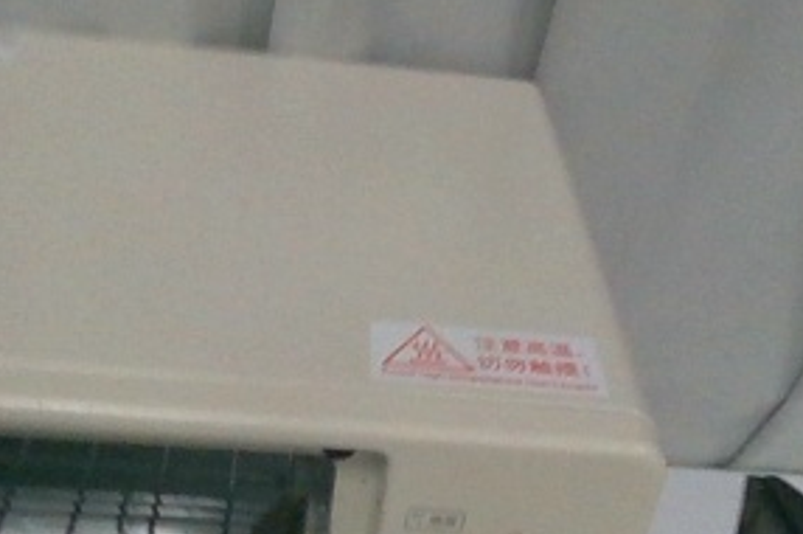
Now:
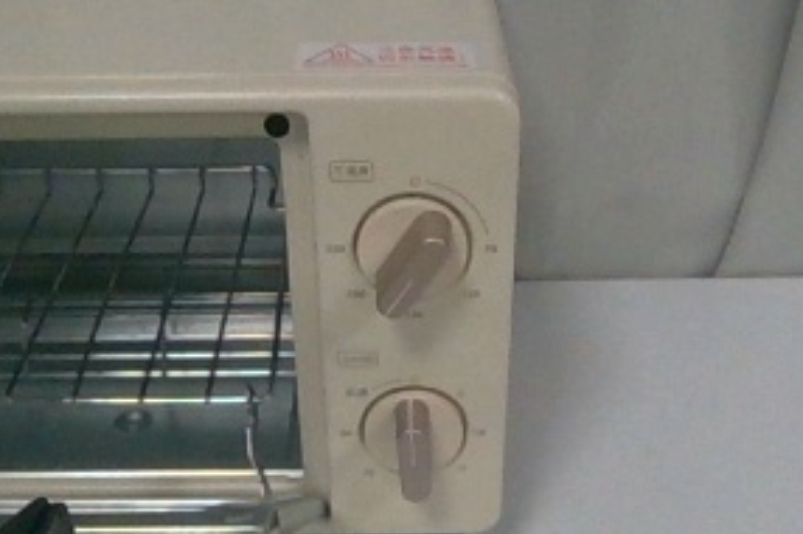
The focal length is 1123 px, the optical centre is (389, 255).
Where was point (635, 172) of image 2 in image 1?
[672, 363]
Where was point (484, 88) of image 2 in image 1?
[624, 438]
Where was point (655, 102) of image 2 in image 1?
[709, 294]
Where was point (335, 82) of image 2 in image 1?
[428, 410]
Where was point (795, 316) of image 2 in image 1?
out of view
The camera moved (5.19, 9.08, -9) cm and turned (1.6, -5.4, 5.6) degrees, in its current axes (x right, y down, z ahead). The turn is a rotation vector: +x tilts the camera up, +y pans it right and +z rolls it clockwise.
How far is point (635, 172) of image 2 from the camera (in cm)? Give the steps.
Match in image 1: (672, 363)
Lens distortion: small
Without the rotation = (672, 363) rotated by (-1.6, 5.4, -5.6) degrees = (800, 364)
Parallax in y = 364 - 172 = 192 px
Pixels from centre = 364 - 255 = 109 px
Depth = (focal length * move down - pixels from centre * move ahead) / parallax = (1123 * 9.08 - 109 * (-9)) / 192 = (10196.84 - (-981)) / 192 = 11177.84 / 192 = 58.2 cm
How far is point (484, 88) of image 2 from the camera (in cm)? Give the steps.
Match in image 1: (624, 438)
Lens distortion: small
Without the rotation = (624, 438) rotated by (-1.6, 5.4, -5.6) degrees = (757, 446)
Parallax in y = 446 - 88 = 358 px
Pixels from centre = 446 - 255 = 191 px
Depth = (focal length * move down - pixels from centre * move ahead) / parallax = (1123 * 9.08 - 191 * (-9)) / 358 = (10196.84 - (-1719)) / 358 = 11915.84 / 358 = 33.3 cm
